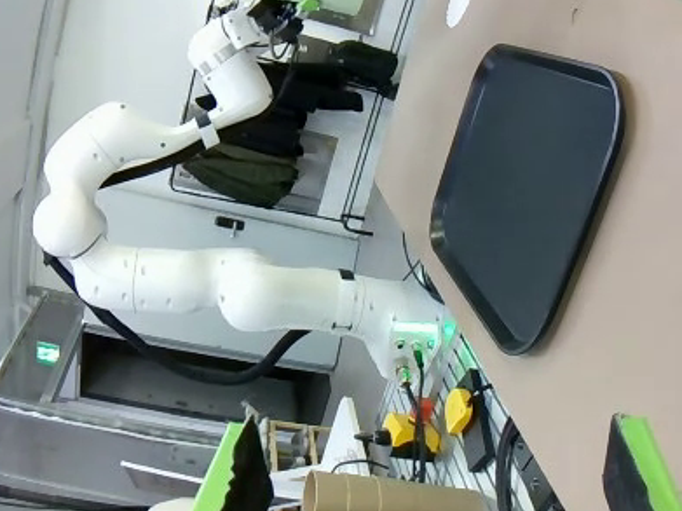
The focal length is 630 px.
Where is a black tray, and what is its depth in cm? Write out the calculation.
Position in the image: (531, 166)
Opposite edges: (480, 319), (565, 60)
Size in the image = sqrt((565 - 480)^2 + (319 - 60)^2) = 273 px
Physical size: about 26.5 cm
Depth = focal length * physical size / size in the image = 630 * 26.5 / 273 = 61.2 cm
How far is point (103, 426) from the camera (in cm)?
344.4
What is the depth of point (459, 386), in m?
0.95
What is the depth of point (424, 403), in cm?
104.2
